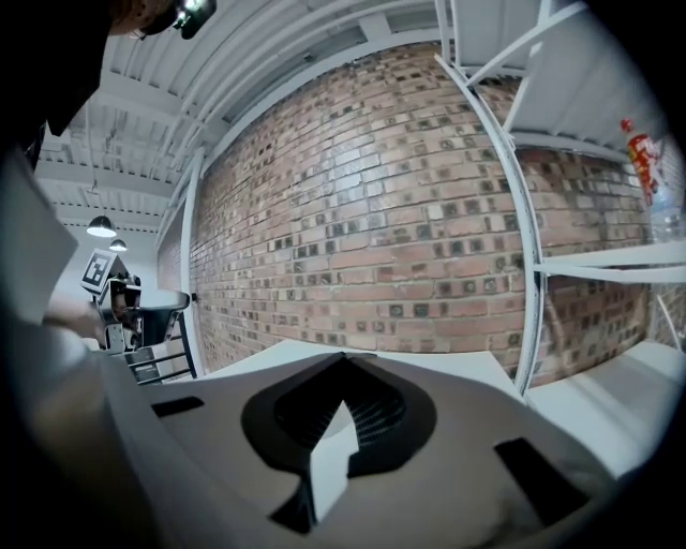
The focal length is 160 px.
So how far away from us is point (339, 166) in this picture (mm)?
It's 607 mm away.

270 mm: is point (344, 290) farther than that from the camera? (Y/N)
Y

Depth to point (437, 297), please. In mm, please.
457 mm or so.

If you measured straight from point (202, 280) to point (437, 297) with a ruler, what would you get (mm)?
~1832 mm

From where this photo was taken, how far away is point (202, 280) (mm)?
About 1259 mm from the camera.

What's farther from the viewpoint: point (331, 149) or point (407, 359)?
Point (331, 149) is further.

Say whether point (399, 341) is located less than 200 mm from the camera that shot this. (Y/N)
N

